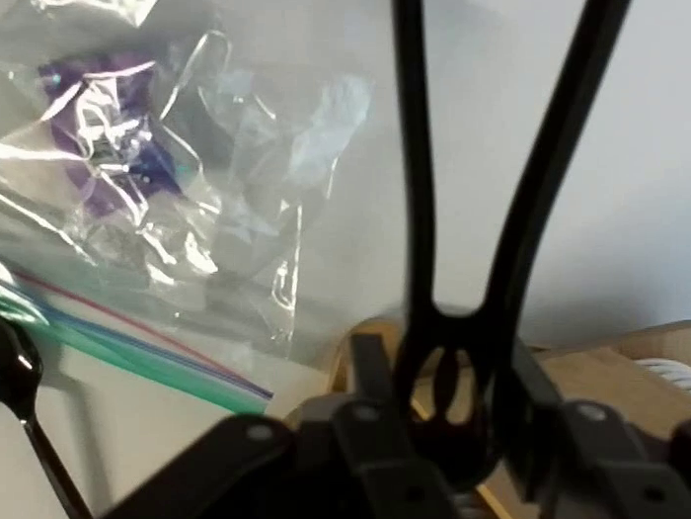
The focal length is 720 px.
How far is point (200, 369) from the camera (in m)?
0.31
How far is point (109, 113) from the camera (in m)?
0.29
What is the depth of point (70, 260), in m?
0.31
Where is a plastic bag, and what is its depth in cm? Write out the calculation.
Pixel: (111, 195)
Edge pixels: (56, 337), (211, 3)
Apparent span = sqrt((211 - 56)**2 + (337 - 3)**2) = 368 px
Physical span ~ 15.1 cm
Distance from the camera = focal length * physical span / apparent span = 720 * 15.1 / 368 = 29.5 cm
